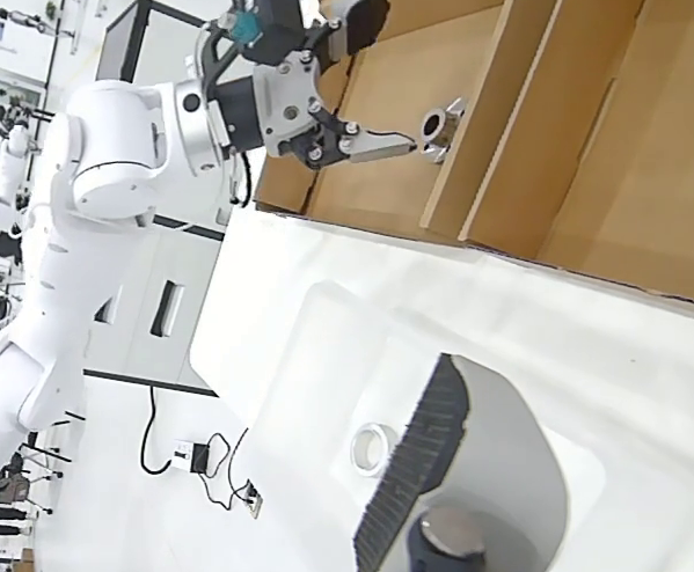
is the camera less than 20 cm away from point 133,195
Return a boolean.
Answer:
False
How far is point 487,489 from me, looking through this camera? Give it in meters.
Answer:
Close to 0.086 m.
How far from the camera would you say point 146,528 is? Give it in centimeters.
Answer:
280.9 cm from the camera.
